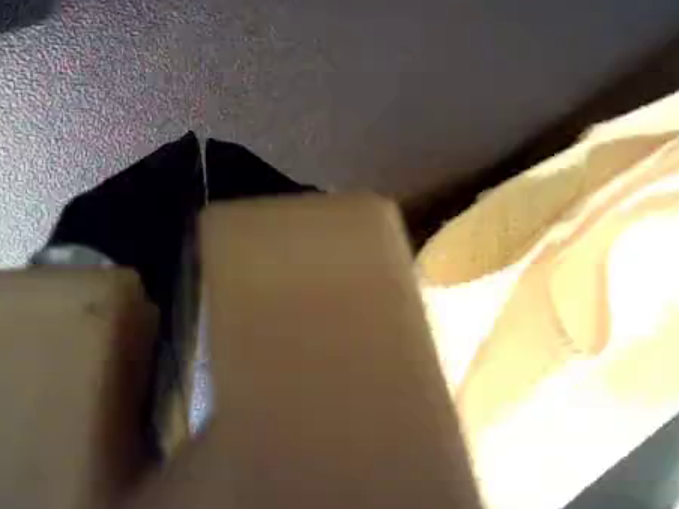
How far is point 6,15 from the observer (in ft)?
0.451

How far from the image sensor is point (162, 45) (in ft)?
0.517

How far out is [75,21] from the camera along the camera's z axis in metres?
0.145

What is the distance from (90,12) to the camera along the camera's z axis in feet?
0.477
